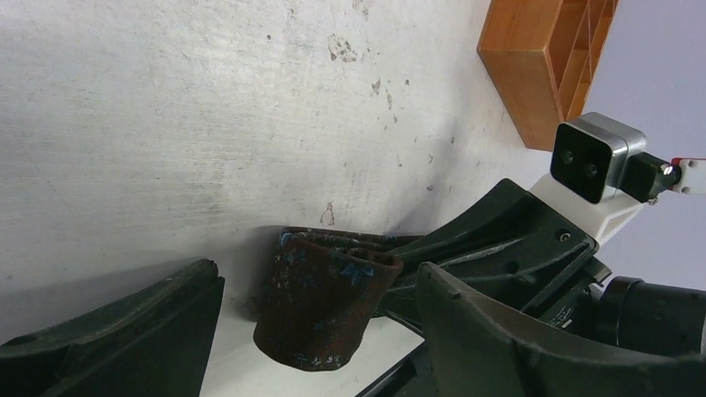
<question>Distance of the wooden tray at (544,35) from the gripper fingertips? Roughly is fine. Tell me briefly.</question>
<answer>That's about 0.25 m.</answer>
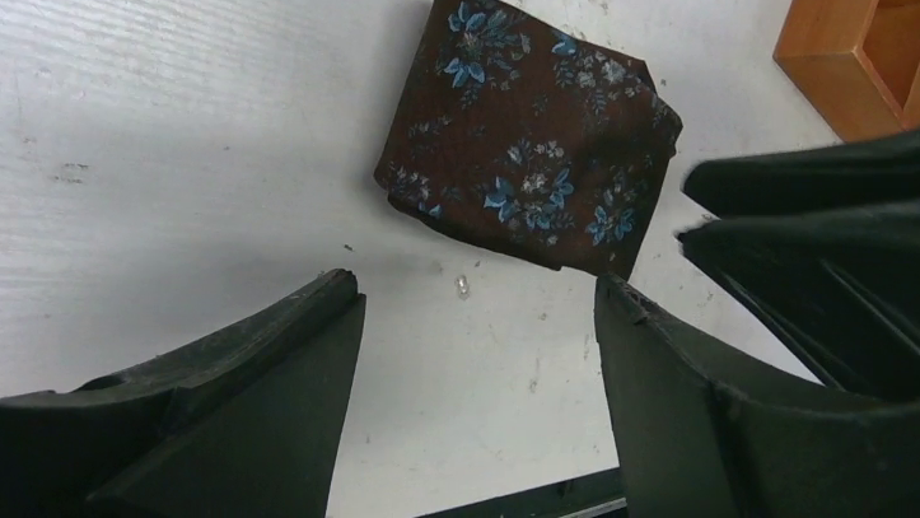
<question>Distance of the wooden tray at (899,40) from the gripper fingertips? Roughly is fine. Tell me briefly.</question>
<answer>That's about 0.39 m.</answer>
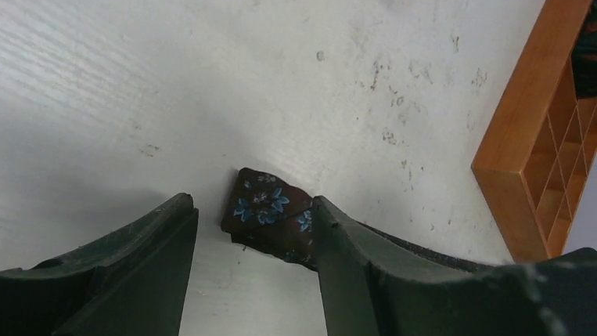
<question>Distance of the wooden tray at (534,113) from the gripper fingertips? Roughly is fine. Tell me briefly.</question>
<answer>That's about 0.38 m.</answer>
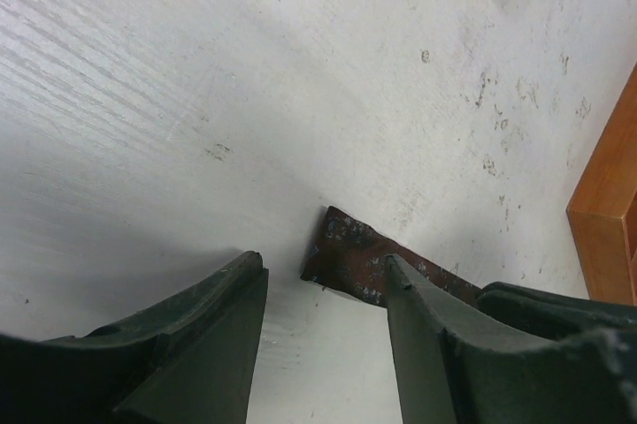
<question>Distance of the wooden tray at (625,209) from the gripper fingertips? Roughly is fine. Tell me briefly.</question>
<answer>That's about 0.34 m.</answer>
